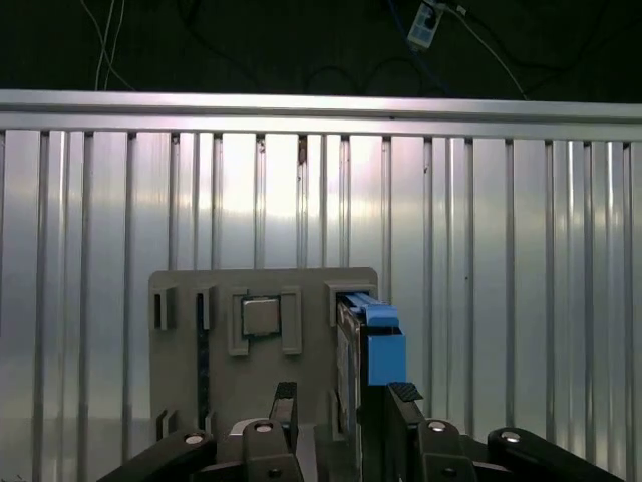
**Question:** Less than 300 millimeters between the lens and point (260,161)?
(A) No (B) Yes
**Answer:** A

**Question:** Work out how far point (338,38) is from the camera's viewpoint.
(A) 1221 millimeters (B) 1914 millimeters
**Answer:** A

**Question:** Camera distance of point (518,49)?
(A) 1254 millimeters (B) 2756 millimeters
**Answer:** A

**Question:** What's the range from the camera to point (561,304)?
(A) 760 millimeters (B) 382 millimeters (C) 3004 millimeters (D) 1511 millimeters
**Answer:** B

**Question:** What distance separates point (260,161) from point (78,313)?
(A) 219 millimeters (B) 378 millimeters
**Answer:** A

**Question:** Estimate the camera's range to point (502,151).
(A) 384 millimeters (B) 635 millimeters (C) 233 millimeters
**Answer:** A

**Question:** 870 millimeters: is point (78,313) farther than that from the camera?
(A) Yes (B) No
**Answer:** B

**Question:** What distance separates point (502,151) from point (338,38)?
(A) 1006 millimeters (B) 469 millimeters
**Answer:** A

